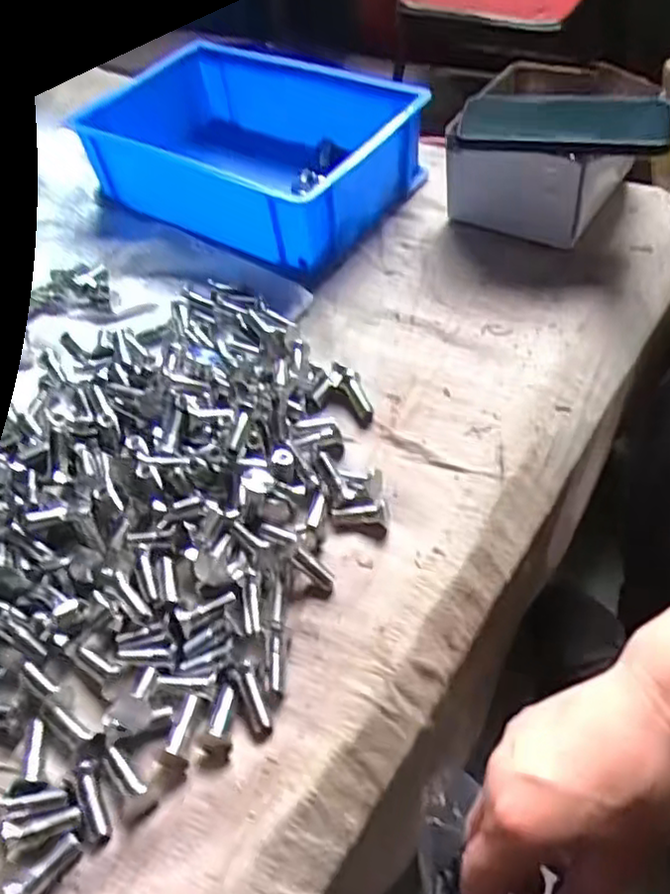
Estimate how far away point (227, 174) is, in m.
0.64
